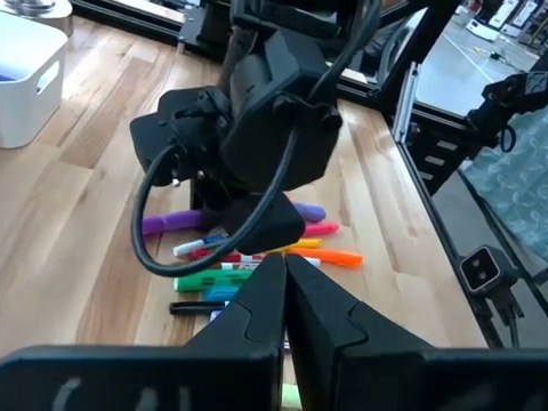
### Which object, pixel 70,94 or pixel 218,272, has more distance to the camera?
Pixel 70,94

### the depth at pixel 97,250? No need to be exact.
0.32 m

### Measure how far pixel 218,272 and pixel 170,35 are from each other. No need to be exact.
0.52 m

